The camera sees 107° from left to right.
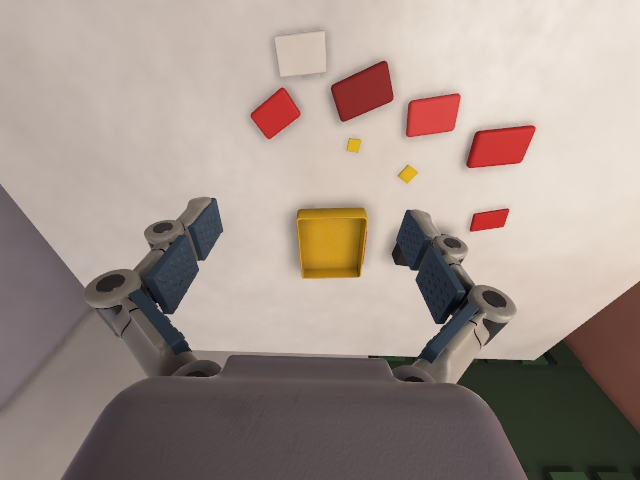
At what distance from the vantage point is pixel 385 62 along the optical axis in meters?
0.424

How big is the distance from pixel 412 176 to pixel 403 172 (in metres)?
0.026

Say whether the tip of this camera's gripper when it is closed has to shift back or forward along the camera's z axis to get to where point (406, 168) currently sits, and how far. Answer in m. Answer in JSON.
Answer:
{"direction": "forward", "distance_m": 0.415}

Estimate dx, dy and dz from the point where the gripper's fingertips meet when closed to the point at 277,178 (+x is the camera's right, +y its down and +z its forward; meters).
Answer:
(-0.099, -0.137, 0.434)

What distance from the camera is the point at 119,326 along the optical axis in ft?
0.247

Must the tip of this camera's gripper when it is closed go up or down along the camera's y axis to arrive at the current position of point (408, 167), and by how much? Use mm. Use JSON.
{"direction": "up", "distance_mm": 158}

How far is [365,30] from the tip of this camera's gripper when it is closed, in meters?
0.450

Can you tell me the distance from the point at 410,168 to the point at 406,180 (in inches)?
1.18

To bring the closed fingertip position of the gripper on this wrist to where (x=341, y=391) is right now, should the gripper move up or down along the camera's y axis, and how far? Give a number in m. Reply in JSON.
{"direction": "down", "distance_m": 0.042}

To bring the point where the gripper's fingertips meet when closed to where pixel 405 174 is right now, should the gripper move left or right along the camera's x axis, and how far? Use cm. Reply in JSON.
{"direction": "right", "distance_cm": 20.9}

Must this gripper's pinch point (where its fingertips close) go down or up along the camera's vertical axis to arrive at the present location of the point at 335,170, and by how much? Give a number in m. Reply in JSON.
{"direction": "up", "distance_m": 0.153}

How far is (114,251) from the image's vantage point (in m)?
0.713

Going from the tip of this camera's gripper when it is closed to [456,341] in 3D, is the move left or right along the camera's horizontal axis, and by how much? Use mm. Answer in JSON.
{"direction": "right", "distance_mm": 46}

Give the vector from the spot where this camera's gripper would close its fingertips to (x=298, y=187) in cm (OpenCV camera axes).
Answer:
(-4.9, -11.9, 44.9)

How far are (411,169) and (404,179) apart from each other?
27 mm

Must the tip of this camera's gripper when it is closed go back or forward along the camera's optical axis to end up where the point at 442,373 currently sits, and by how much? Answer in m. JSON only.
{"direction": "back", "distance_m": 0.070}

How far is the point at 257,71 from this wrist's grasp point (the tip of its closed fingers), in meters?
0.444

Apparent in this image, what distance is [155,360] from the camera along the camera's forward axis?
0.066 meters

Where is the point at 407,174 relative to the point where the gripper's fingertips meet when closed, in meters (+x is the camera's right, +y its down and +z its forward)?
(0.214, -0.144, 0.424)

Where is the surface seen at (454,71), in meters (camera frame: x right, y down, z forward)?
(0.253, -0.317, 0.445)
